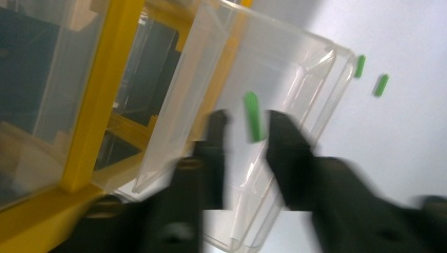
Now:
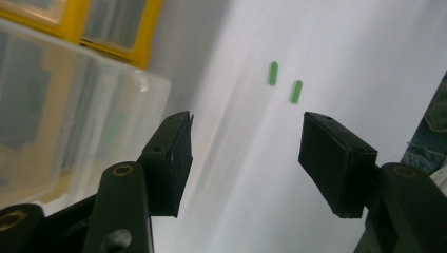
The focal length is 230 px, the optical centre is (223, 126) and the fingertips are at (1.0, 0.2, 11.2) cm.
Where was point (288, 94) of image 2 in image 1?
[372, 87]
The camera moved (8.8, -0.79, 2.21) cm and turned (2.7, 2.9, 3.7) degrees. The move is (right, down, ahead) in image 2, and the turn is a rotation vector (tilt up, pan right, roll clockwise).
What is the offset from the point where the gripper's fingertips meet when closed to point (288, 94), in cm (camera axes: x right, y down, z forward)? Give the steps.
Match in image 1: (372, 87)
Lens distortion: small
With the camera's turn undone = (372, 87) rotated by (-2.7, -2.9, -3.7) degrees = (353, 90)
Parallax in x = 353 - 288 = 65 px
Pixels from centre = 353 - 223 = 130 px
Depth = (focal length * move right - pixels from centre * move ahead) / parallax = (230 * 8.8 - 130 * 2.21) / 65 = (2024 - 287.3) / 65 = 1736.7 / 65 = 26.7 cm
Right of the camera = (x - centre x) * depth / focal length = (288 - 223) * 26.7 / 230 = 7.5 cm
Down from the camera = (y - centre y) * depth / focal length = (94 - 126) * 26.7 / 230 = -3.7 cm
From the fingertips = (right, down, depth) - fingertips = (7.5, -3.7, 26.7) - (1.0, 0.2, 11.2) = (6.5, -3.9, 15.5) cm
Would the fingertips close on that exact spot? no
